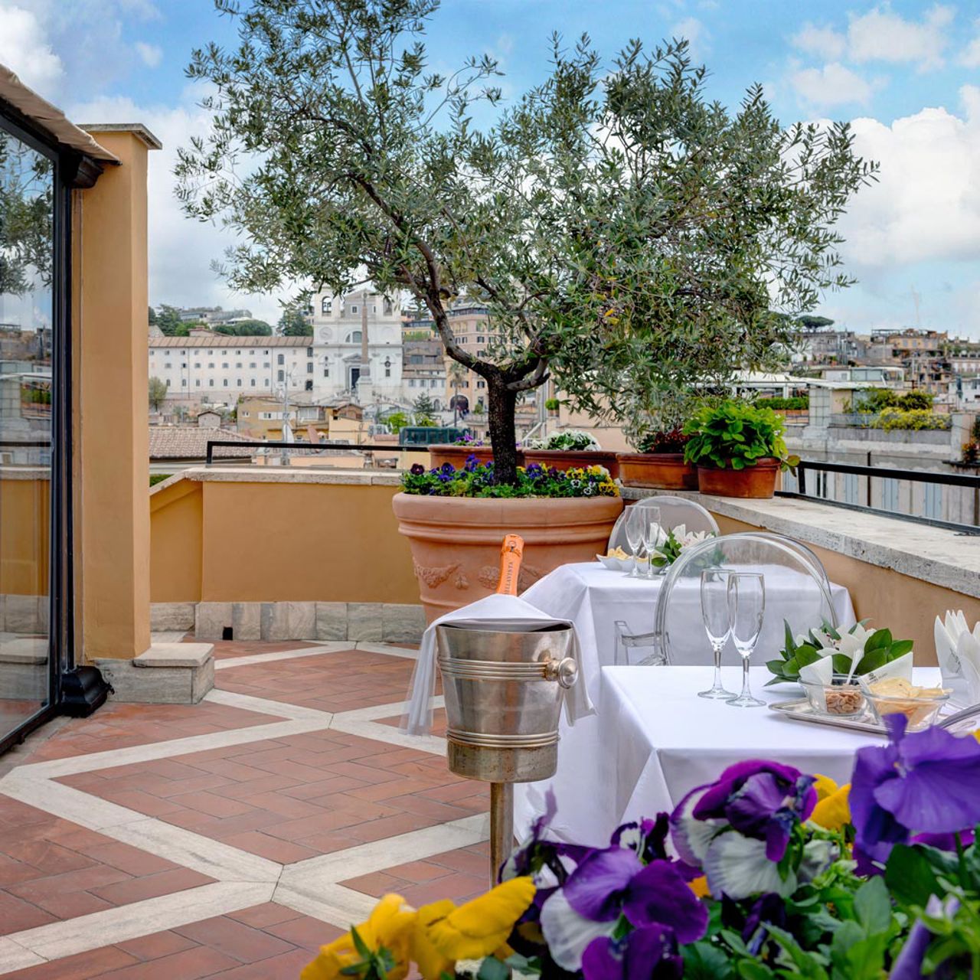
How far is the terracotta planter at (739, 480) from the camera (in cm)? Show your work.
Opposite edges: (698, 485), (777, 476)
Real span ≈ 36.2 cm
Span in pixels = √((777 - 698)² + (485 - 476)²) = 80 px
Focal length ≈ 1130 px
Depth = focal length × real span / span in pixels = 1130 × 36.2 / 80 = 511.3 cm
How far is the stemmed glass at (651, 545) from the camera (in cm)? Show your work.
Opposite edges: (651, 506), (651, 575)
Real span ≈ 24.1 cm
Span in pixels = 575 - 506 = 69 px
Depth = focal length × real span / span in pixels = 1130 × 24.1 / 69 = 394.7 cm
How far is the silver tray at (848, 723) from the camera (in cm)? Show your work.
Opposite edges: (771, 703), (884, 728)
Real span ≈ 19.1 cm
Span in pixels = √((884 - 771)² + (728 - 703)²) = 116 px
Depth = focal length × real span / span in pixels = 1130 × 19.1 / 116 = 186.1 cm
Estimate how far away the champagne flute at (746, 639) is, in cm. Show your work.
Opposite edges: (746, 571), (746, 707)
Real span ≈ 24.1 cm
Span in pixels = 707 - 571 = 136 px
Depth = focal length × real span / span in pixels = 1130 × 24.1 / 136 = 200.2 cm
